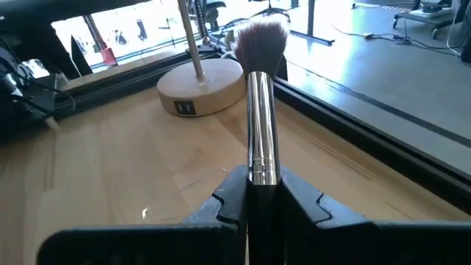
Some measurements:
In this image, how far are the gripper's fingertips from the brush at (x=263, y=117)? 2.7 cm.
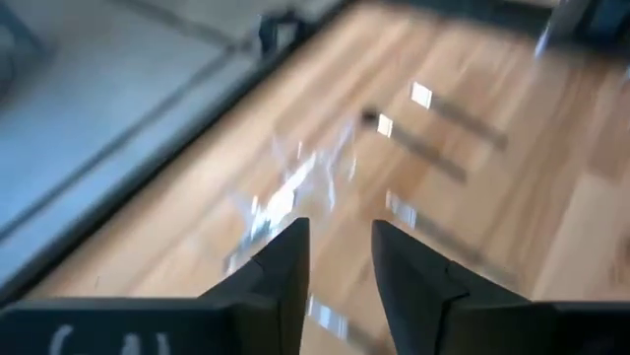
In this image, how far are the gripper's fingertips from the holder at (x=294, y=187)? 26.0 cm.
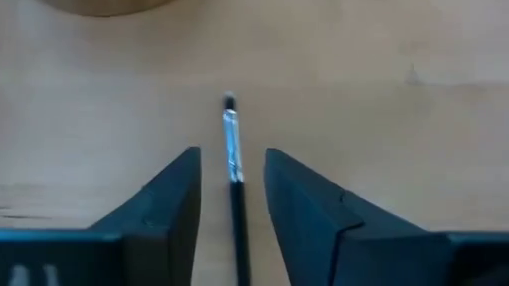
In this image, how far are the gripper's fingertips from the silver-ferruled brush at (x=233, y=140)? 3.5 cm.
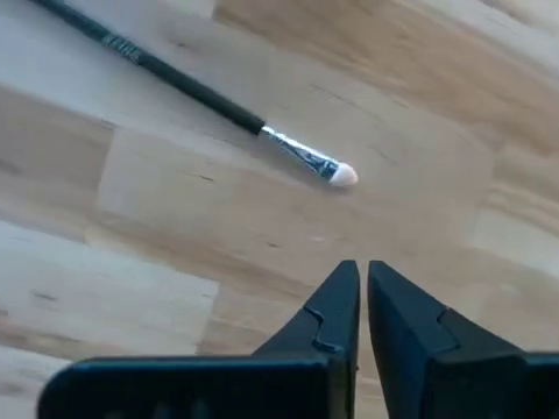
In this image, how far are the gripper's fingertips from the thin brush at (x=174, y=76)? 9.3 cm.
